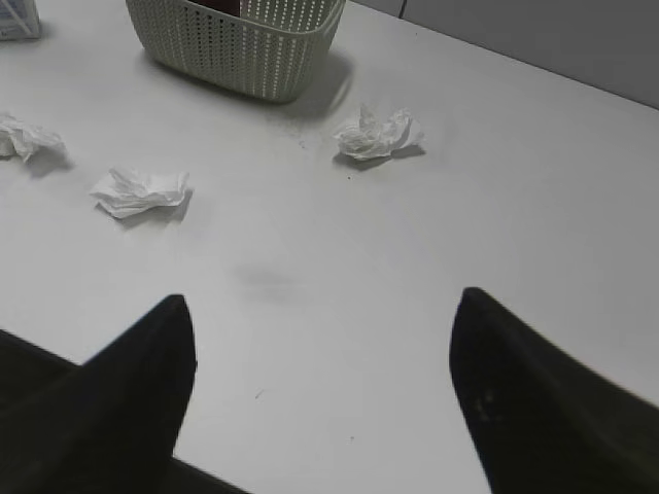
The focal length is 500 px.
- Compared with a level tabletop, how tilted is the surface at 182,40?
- 82°
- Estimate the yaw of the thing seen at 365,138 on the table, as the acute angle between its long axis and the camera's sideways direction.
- 30°
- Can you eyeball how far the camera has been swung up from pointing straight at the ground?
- 36°
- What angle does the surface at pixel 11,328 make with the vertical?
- 90°
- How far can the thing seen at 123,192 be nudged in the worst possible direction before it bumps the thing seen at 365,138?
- 5.3 inches
